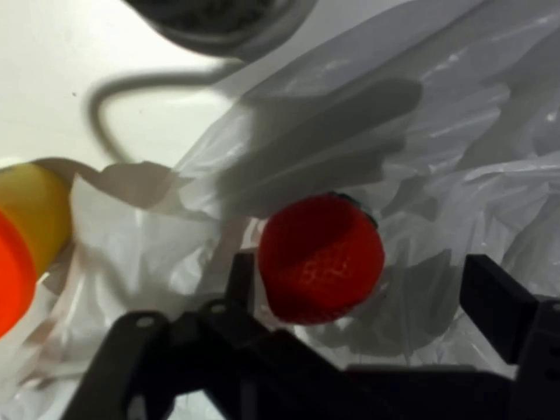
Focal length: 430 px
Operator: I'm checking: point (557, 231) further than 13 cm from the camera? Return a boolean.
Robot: true
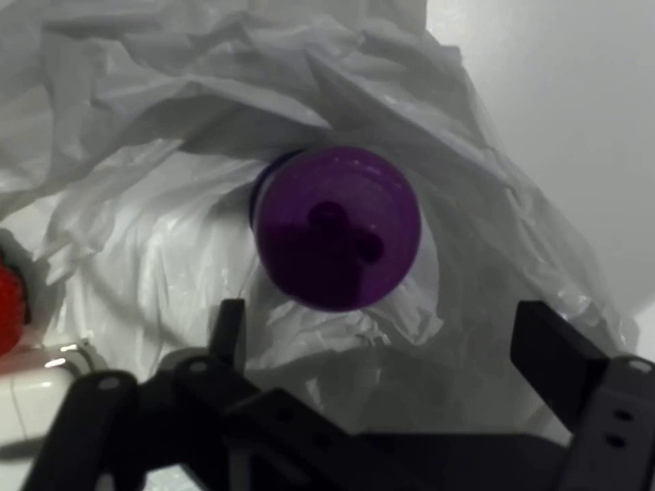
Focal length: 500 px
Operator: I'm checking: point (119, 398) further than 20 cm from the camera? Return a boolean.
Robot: false
